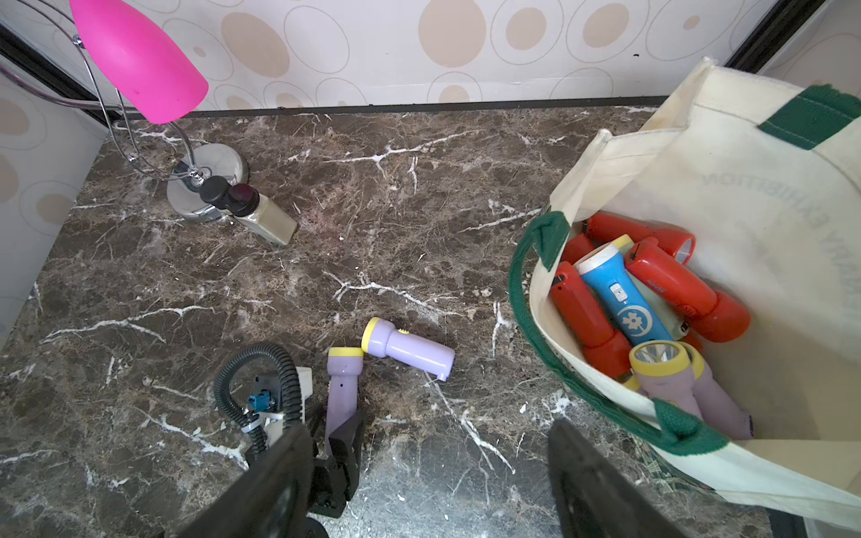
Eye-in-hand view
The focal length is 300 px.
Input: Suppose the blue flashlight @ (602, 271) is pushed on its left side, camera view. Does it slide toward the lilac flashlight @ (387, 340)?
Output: no
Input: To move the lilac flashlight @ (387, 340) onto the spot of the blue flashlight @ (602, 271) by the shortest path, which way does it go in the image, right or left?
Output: right
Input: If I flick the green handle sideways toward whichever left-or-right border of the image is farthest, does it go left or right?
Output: left
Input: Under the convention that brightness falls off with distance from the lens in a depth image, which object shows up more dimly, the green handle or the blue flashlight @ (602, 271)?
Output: the blue flashlight
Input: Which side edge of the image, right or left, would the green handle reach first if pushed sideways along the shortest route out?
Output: right
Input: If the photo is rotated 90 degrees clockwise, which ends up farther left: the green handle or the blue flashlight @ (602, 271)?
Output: the green handle
